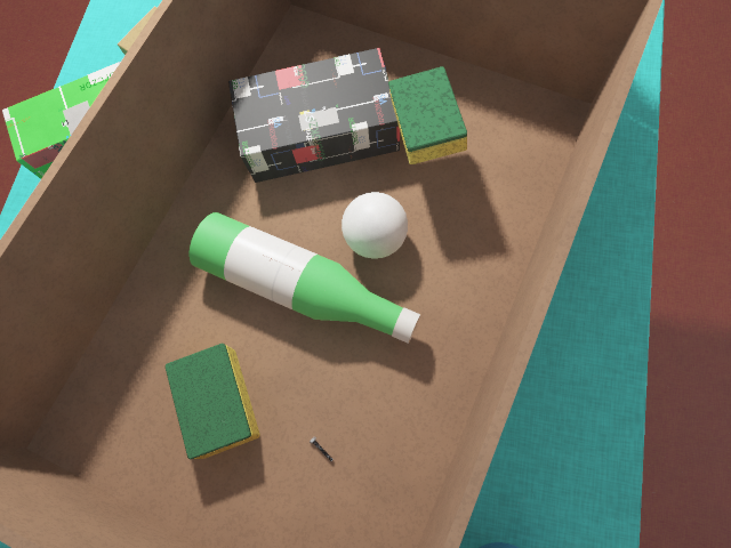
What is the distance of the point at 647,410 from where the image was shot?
1342mm

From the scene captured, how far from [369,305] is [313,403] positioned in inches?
4.47

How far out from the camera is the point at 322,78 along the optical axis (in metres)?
0.581

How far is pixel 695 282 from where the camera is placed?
56.28 inches

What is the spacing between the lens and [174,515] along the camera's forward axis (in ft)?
1.692

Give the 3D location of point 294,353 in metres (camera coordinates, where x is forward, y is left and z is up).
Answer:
(0.555, 0.072, -0.080)

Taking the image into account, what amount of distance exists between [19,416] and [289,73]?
0.429 metres

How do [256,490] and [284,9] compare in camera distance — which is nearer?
[256,490]

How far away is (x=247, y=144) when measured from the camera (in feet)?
1.846

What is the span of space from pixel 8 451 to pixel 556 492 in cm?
50.8

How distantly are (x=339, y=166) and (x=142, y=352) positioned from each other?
11.37 inches

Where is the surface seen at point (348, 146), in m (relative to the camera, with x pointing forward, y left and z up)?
(0.586, 0.018, 0.136)

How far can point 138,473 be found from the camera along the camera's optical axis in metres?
0.529

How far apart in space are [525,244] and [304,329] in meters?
0.246

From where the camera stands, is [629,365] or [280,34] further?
[280,34]

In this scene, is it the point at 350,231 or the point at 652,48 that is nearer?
the point at 350,231

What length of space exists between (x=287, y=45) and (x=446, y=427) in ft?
1.580

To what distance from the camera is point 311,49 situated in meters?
0.666

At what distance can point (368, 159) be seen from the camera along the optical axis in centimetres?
61.7

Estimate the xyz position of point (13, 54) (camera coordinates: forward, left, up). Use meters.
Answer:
(1.790, 1.147, 0.715)

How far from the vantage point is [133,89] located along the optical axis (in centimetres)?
48.6
